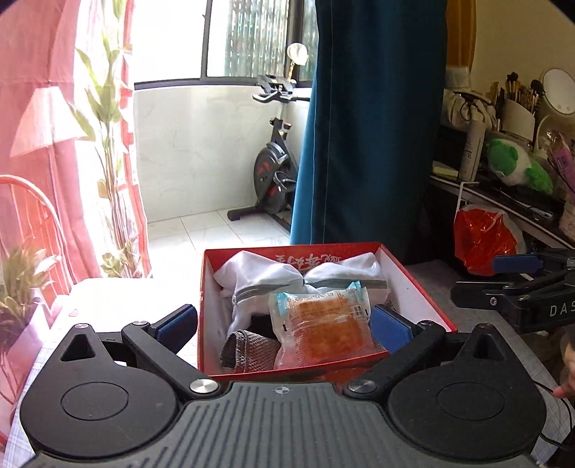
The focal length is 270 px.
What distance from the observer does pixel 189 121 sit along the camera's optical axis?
1.73 meters

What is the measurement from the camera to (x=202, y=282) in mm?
342

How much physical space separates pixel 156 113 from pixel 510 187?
6.502 ft

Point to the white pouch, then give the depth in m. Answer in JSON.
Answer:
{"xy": [272, 279], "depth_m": 0.361}

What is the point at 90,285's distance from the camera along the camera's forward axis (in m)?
0.49

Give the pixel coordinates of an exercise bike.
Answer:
(274, 169)

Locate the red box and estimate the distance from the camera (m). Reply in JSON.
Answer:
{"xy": [413, 284], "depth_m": 0.373}

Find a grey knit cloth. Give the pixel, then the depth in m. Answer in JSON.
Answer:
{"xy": [248, 351], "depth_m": 0.287}

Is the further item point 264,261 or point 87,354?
point 264,261

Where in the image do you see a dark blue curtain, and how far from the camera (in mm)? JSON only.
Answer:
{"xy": [370, 126], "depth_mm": 467}

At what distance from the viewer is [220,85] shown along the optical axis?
1.73 m

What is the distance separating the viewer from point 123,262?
2.537ft

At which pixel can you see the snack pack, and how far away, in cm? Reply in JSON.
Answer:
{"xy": [321, 325], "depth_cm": 30.8}

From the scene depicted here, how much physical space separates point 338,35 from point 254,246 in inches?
55.44

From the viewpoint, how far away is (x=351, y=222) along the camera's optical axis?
0.58 metres

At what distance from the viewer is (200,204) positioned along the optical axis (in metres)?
2.06

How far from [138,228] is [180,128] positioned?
116.4cm

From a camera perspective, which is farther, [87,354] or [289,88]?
[289,88]

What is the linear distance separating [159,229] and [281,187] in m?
1.03

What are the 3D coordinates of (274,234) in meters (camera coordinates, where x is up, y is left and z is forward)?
(0.056, 0.063, 1.843)

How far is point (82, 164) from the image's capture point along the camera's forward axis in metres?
0.50

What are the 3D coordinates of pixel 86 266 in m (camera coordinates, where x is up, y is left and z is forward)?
(-0.061, 0.500, 0.547)

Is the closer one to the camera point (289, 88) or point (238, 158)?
point (289, 88)
